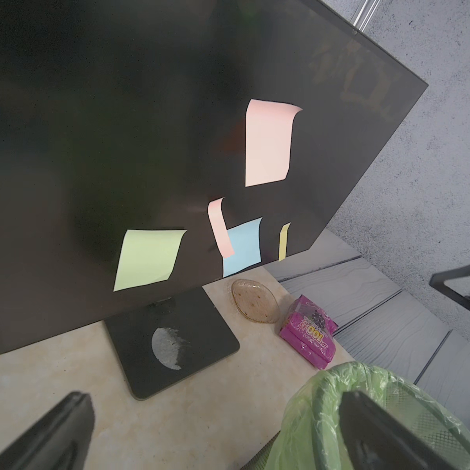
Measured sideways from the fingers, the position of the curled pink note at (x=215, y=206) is 1.4 cm right.
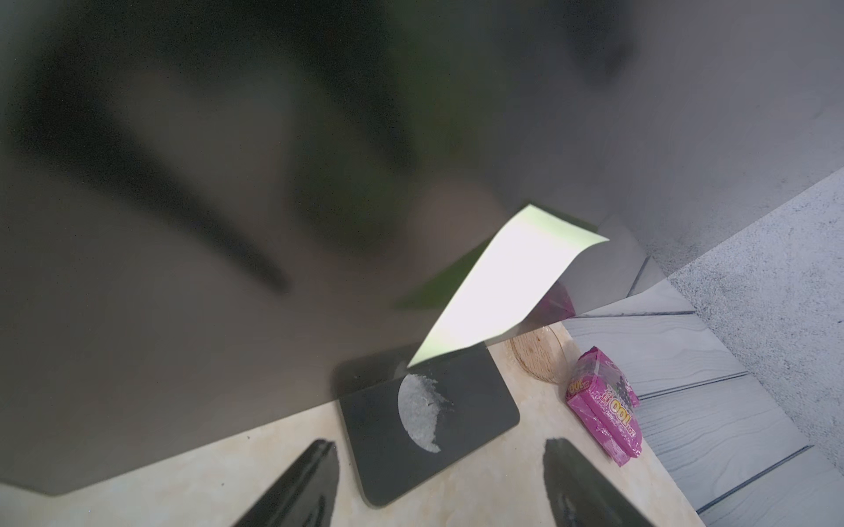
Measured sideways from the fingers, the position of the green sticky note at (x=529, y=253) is 3.8 cm right.
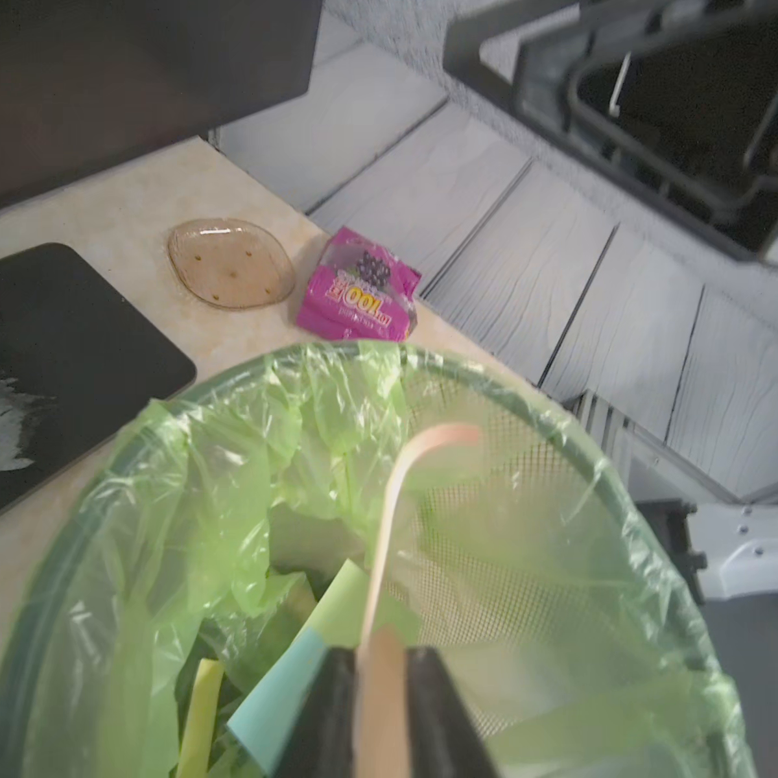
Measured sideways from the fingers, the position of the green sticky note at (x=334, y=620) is 2.1 cm left.
